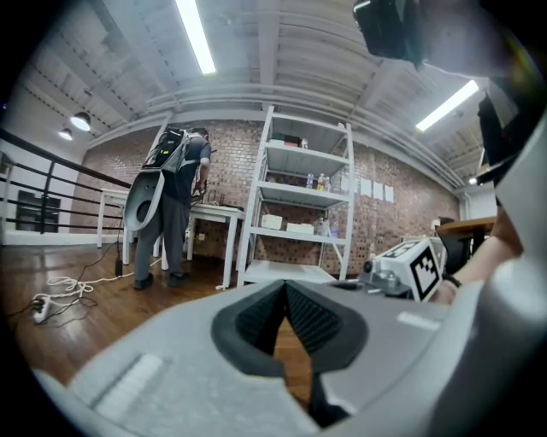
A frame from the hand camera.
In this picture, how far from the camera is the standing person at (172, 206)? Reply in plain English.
Its depth is about 815 mm.
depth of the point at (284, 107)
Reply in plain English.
1796 mm from the camera.
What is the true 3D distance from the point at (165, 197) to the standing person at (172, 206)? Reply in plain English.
Roughly 86 mm.
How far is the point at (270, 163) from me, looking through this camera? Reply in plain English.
Depth: 1495 mm.
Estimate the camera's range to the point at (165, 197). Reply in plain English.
Roughly 789 mm from the viewpoint.
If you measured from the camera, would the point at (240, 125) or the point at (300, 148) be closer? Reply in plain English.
The point at (300, 148) is nearer.
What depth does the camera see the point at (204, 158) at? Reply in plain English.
Maybe 907 mm.
